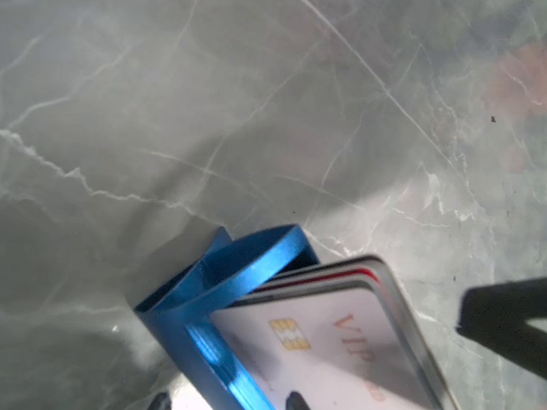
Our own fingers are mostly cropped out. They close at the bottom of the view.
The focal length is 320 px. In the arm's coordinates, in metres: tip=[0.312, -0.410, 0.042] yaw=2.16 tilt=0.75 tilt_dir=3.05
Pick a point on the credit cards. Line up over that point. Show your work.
Credit cards: pixel (335, 360)
Where the gripper would land: (228, 399)
Offset right in the image ≈ 0.018 m
Offset up in the image ≈ 0.016 m
Image right, in the arm's axes = (cos(yaw), sin(yaw)) = (cos(2.16), sin(2.16)) = (-0.556, 0.831)
Image up, in the arm's axes = (-sin(yaw), cos(yaw)) = (-0.831, -0.556)
Move = offset right × image right + offset up × image up = 0.018 × (-0.556, 0.831) + 0.016 × (-0.831, -0.556) = (-0.023, 0.006) m
Goal = tip + move = (0.312, -0.410) + (-0.023, 0.006) = (0.289, -0.404) m
Length of the move = √((-0.023)² + 0.006²) = 0.024 m
Lined up before the move (within 0.02 m)? 0.024 ≥ 0.02, so no
